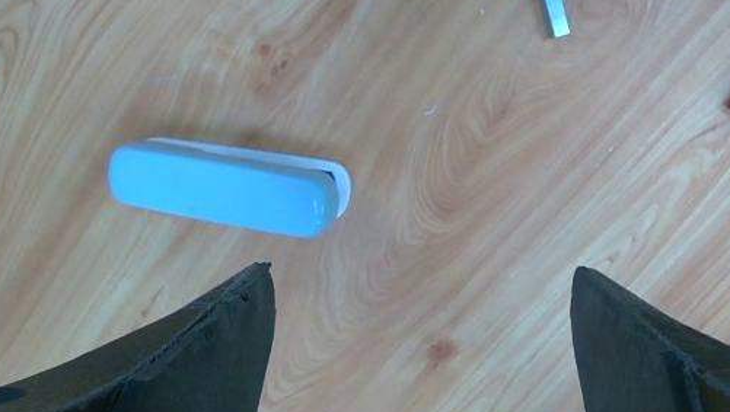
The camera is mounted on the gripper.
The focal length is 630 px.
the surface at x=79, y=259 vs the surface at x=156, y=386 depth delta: 25.9 centimeters.
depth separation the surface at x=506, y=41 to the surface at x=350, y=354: 4.4 centimeters.
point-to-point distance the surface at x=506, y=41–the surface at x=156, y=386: 25.0 centimeters.
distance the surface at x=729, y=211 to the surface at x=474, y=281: 13.2 centimeters.
